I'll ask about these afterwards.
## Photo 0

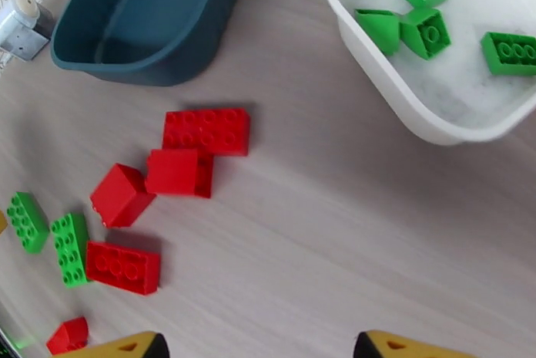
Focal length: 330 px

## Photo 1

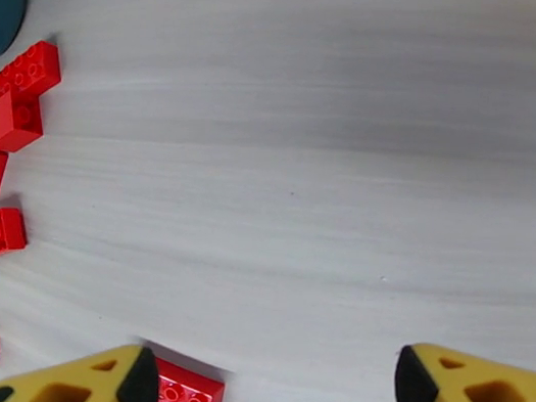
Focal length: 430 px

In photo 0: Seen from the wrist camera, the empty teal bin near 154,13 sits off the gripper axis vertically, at 11.4 centimetres up.
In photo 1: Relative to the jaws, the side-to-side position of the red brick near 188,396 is 5.7 centimetres to the left.
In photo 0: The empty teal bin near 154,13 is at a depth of 27.3 centimetres.
